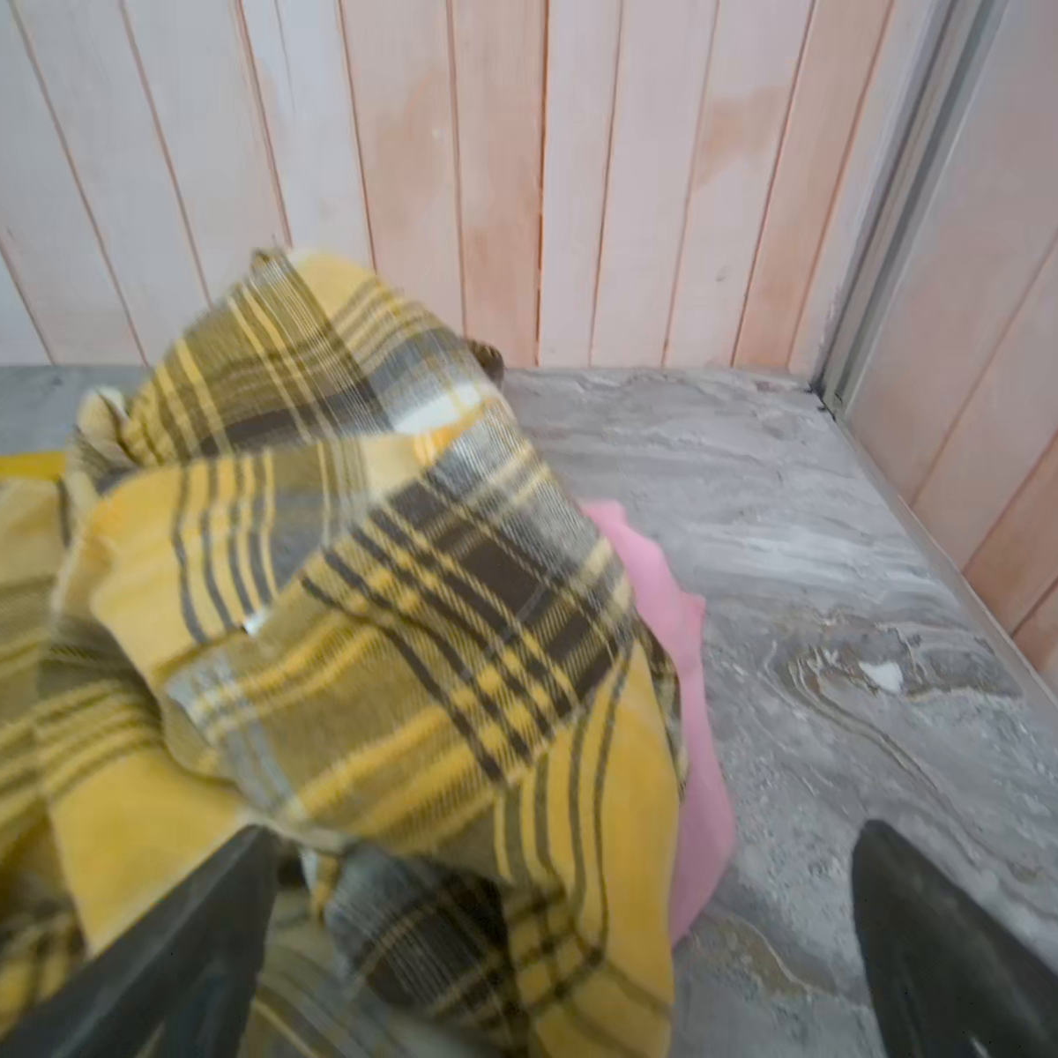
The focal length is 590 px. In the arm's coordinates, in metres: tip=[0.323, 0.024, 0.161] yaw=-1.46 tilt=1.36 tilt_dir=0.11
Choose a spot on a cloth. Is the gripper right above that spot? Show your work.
Cloth: at (298, 622)
Where the gripper would land: (550, 961)
Offset right in the image: about -0.064 m
Offset up in the image: about 0.058 m
Image right, in the arm's axes = (cos(yaw), sin(yaw)) = (cos(-1.46), sin(-1.46)) = (0.111, -0.994)
Image up, in the arm's axes = (-sin(yaw), cos(yaw)) = (0.994, 0.111)
Move = offset right * image right + offset up * image up = -0.064 * (0.111, -0.994) + 0.058 * (0.994, 0.111) = (0.051, 0.070) m
Goal = tip + move = (0.323, 0.024) + (0.051, 0.070) = (0.374, 0.094) m
Length of the move = sqrt(0.051^2 + 0.070^2) = 0.087 m
Lined up (within 0.02 m)? 0.087 >= 0.02, so no
